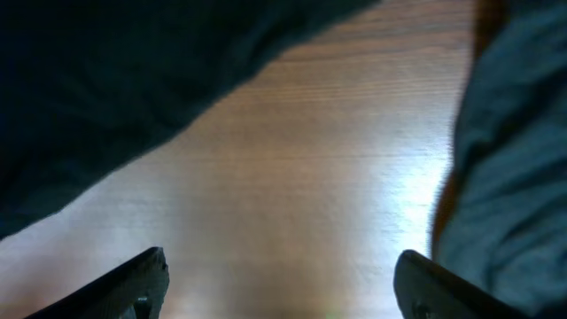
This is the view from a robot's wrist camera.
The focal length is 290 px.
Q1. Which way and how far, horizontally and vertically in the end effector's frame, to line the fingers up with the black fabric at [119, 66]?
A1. Left: 119 mm, up: 46 mm.

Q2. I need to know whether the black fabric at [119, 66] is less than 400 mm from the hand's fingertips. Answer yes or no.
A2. Yes.

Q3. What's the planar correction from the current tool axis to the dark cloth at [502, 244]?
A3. Right: 172 mm, down: 82 mm.

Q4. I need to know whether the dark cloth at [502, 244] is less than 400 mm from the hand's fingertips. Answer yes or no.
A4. Yes.

